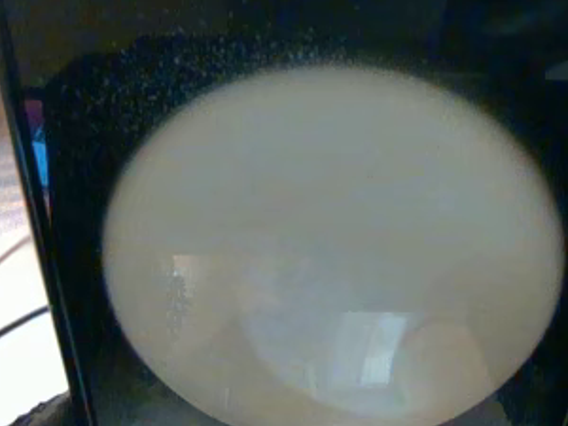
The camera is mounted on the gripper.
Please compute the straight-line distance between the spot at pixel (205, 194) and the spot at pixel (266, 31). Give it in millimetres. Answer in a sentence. A straight line from the spot at pixel (205, 194) to the spot at pixel (266, 31) would be 20 millimeters long.
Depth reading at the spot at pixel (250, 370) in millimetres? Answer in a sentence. The spot at pixel (250, 370) lies at roughly 84 millimeters from the camera.
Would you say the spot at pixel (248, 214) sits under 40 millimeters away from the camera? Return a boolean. False
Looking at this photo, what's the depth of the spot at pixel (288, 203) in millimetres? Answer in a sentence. From the lens, the spot at pixel (288, 203) is about 73 millimeters away.
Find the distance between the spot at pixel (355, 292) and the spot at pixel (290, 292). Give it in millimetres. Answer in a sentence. From the spot at pixel (355, 292) to the spot at pixel (290, 292) it is 8 millimeters.
